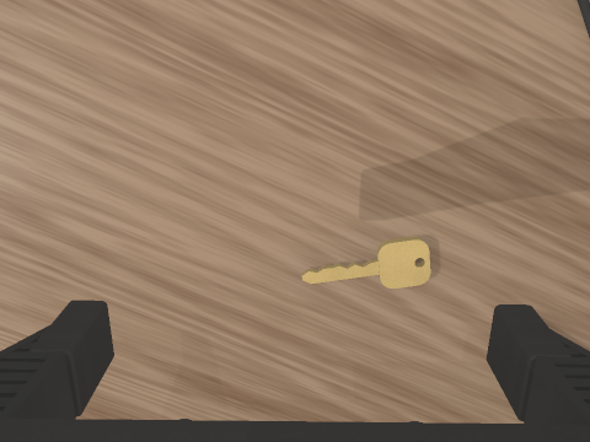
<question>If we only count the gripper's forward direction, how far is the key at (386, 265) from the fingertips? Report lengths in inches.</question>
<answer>The key at (386, 265): 2.5 in.</answer>
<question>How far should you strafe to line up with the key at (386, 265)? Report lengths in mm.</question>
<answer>About 33 mm right.</answer>
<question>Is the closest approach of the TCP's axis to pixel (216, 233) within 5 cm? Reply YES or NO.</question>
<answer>YES.</answer>
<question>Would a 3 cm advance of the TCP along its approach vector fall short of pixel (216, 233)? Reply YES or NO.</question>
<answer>YES.</answer>
